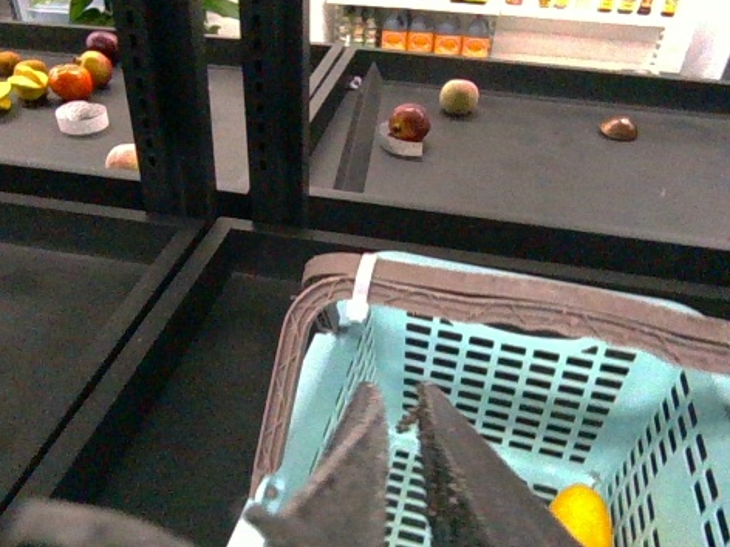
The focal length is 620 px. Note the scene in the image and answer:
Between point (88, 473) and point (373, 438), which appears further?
point (88, 473)

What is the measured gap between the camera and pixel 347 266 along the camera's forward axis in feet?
1.027

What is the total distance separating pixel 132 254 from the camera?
0.814m

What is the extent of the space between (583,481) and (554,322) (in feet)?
1.075

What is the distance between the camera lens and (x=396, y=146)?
1.146 m

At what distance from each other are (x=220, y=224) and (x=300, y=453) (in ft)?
1.671

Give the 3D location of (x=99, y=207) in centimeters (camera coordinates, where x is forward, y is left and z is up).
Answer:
(80.4, 35.4, 8.8)

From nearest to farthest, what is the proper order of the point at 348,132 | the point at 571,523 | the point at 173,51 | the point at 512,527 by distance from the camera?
1. the point at 512,527
2. the point at 571,523
3. the point at 173,51
4. the point at 348,132

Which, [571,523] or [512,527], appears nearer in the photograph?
[512,527]

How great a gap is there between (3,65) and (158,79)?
0.896 metres

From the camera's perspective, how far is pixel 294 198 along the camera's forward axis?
2.586 feet

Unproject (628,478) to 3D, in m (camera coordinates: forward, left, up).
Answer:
(0.507, -0.212, -0.165)

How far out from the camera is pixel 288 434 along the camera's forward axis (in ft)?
1.062

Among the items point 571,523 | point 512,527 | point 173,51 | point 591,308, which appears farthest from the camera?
point 173,51

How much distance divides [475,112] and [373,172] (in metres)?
0.413

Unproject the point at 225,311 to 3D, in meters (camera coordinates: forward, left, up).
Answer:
(0.753, 0.172, -0.047)

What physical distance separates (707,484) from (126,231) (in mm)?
691

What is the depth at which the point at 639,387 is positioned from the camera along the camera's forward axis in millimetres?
507

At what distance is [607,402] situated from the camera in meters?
0.526

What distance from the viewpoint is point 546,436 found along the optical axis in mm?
558

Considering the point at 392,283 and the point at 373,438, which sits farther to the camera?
the point at 392,283

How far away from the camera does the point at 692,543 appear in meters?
0.390

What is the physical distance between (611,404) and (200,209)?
1.790 ft
